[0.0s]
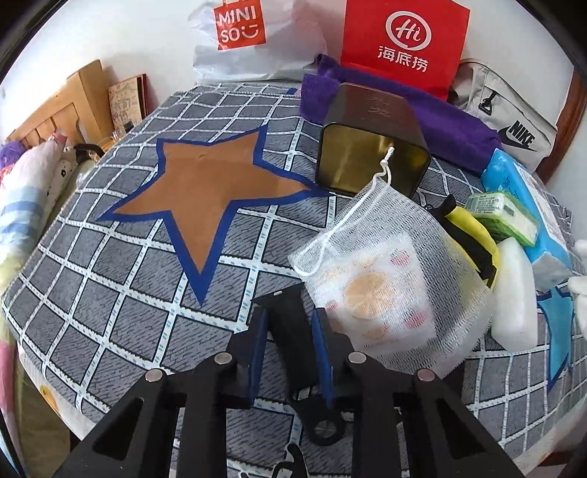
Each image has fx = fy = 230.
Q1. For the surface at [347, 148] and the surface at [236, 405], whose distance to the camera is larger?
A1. The surface at [347, 148].

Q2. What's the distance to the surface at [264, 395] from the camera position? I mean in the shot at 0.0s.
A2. 3.9 in.

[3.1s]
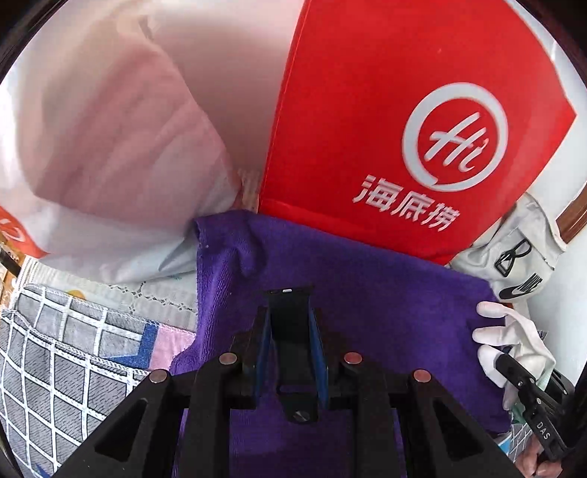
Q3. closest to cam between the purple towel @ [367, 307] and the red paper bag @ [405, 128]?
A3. The red paper bag.

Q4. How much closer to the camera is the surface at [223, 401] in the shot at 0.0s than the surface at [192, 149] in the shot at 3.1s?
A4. 2.3 in.

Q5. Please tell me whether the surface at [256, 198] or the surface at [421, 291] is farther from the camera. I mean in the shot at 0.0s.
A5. The surface at [256, 198].

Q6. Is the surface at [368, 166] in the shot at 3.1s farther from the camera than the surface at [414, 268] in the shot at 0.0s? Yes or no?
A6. Yes.

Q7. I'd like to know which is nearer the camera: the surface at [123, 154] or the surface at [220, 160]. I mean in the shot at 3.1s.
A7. The surface at [123, 154].

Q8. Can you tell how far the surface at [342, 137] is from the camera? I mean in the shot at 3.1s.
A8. 4.9 in.

